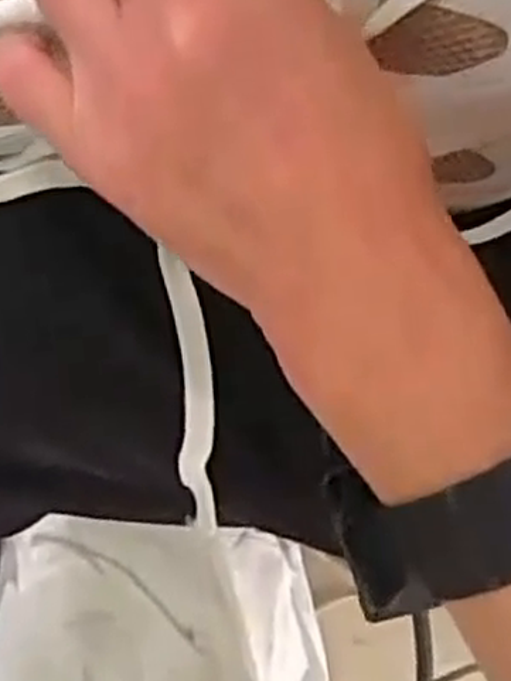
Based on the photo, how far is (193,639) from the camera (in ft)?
2.199

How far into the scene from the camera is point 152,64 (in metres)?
0.212

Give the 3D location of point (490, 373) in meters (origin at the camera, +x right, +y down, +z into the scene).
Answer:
(0.051, 0.006, 0.219)

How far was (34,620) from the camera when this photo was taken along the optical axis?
671mm

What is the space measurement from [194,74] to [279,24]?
2.2 cm

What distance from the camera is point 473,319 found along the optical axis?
221 mm

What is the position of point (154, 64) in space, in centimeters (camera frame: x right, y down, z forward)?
(-2.2, -6.1, 21.1)

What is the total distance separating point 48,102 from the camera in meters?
0.230

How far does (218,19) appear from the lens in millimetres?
210

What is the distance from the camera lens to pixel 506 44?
0.309m

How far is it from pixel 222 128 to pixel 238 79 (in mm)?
11

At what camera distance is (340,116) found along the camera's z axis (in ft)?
0.699

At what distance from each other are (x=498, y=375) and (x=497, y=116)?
142mm

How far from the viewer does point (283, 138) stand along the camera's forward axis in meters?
0.213

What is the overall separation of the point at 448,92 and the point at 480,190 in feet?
0.180

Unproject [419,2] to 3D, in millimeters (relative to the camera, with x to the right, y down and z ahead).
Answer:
(51, -105, 299)
